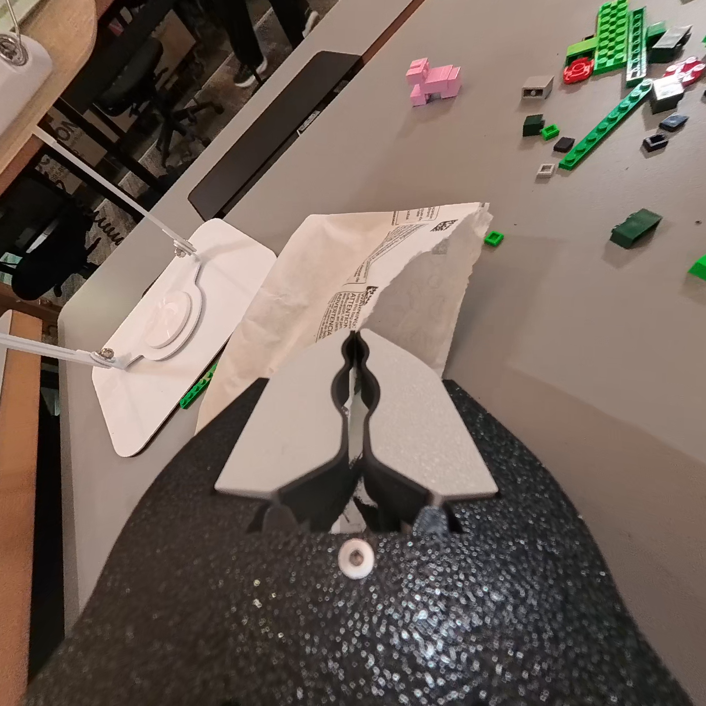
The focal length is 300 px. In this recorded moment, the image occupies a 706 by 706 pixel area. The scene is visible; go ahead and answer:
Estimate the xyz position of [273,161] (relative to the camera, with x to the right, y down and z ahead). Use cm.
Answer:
(-9.2, -22.0, 33.9)

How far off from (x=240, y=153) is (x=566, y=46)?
33.9 cm

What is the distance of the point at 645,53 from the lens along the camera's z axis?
0.175 m

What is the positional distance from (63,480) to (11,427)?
78 mm

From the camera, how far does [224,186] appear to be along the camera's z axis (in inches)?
14.19

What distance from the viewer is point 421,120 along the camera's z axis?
0.249m

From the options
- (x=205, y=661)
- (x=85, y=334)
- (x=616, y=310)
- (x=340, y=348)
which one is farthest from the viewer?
(x=85, y=334)

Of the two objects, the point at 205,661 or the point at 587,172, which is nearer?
the point at 205,661

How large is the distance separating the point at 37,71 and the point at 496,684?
29.6 centimetres

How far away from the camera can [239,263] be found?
284 millimetres

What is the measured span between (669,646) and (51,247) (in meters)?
2.393

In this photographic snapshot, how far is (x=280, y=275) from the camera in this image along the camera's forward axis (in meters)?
0.219

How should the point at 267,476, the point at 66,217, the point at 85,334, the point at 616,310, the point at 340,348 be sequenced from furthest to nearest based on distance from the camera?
the point at 66,217 > the point at 85,334 > the point at 616,310 > the point at 340,348 > the point at 267,476

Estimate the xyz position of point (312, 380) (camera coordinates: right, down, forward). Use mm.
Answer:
(-13, 9, 95)

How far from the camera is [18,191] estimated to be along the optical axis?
43.18 inches

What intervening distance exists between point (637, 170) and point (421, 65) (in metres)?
0.180

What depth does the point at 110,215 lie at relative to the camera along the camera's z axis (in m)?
2.732

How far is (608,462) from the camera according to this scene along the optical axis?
123mm

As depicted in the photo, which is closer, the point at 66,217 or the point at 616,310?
the point at 616,310

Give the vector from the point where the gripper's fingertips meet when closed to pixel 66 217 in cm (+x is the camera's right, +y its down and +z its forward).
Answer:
(-152.5, -71.3, 143.0)

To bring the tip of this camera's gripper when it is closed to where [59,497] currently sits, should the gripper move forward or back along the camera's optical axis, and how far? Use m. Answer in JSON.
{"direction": "forward", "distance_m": 0.144}

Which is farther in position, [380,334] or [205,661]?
[380,334]

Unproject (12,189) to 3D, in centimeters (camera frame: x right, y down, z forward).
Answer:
(-125.8, -60.4, 109.5)

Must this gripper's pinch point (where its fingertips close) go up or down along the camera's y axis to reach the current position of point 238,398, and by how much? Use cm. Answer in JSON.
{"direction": "down", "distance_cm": 2.3}

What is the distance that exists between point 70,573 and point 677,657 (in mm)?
370

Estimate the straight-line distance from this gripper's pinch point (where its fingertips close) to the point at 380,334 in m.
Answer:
0.018

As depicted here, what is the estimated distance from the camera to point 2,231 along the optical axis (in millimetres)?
1133
